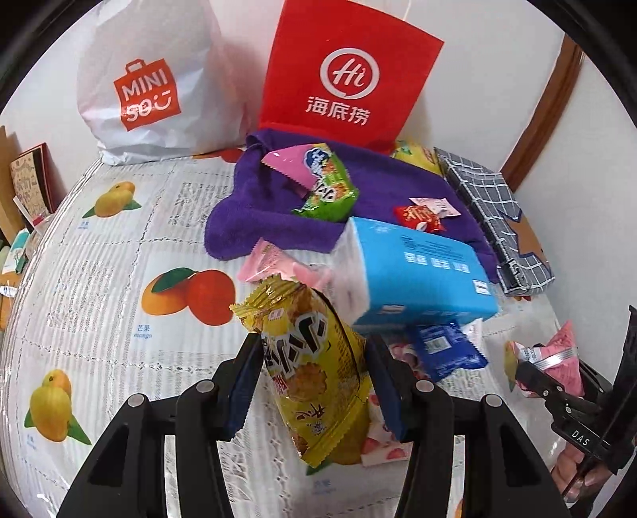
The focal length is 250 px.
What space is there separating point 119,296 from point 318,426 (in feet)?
0.613

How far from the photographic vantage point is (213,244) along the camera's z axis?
7.82 inches

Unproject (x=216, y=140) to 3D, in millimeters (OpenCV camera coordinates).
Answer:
(-142, -198, 297)

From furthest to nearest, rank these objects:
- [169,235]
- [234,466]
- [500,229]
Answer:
[500,229]
[169,235]
[234,466]

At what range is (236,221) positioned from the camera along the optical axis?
19.8cm

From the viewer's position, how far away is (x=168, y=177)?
0.840ft

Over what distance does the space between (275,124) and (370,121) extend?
0.145 metres

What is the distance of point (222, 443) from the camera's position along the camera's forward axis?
0.408ft

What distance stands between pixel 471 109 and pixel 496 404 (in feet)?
2.067

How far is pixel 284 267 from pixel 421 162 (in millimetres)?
370

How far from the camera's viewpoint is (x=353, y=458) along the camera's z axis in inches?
5.33

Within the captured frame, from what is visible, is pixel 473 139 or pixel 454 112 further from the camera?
pixel 473 139

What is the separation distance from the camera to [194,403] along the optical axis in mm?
63

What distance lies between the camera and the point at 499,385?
0.653 ft

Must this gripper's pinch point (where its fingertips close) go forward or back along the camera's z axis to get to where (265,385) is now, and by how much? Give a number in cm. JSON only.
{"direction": "forward", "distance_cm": 2.9}

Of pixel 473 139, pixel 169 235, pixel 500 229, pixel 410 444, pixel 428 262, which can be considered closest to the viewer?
pixel 410 444

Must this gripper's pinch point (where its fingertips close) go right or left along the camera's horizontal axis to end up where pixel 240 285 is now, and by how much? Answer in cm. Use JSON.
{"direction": "left", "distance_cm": 6.2}

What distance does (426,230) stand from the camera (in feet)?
1.001

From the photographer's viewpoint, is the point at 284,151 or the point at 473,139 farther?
the point at 473,139

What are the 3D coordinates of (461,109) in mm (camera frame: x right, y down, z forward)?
(342, -387, 391)

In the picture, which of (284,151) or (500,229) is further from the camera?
(500,229)

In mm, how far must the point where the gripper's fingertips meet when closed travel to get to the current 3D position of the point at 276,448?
83

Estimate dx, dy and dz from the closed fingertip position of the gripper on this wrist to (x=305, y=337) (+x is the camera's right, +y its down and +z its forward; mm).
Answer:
(-3, -11, -36)

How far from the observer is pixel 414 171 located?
1.248ft

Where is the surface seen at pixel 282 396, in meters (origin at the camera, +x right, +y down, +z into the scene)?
(-0.014, 0.052, 0.097)

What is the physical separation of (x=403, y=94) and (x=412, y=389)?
38.6cm

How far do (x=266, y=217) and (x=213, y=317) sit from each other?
9.4 centimetres
